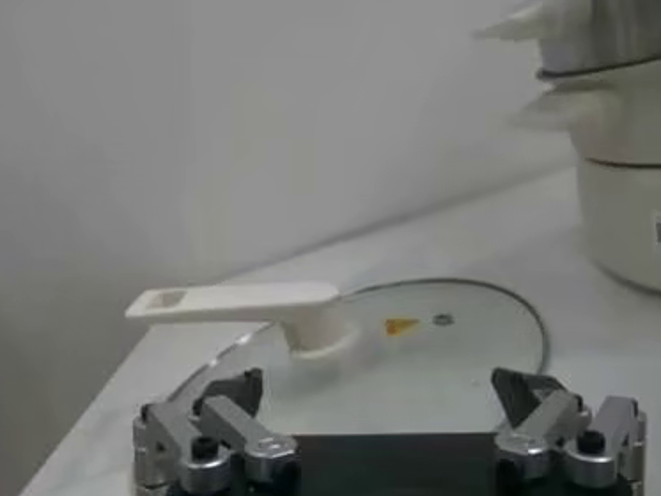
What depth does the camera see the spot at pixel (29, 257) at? Approximately 31.4 in
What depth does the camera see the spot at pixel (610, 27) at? Approximately 11.9 in
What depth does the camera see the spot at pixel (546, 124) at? Approximately 13.7 in
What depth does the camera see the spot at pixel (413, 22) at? Approximately 27.0 in
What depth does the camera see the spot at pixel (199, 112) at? Approximately 28.7 in
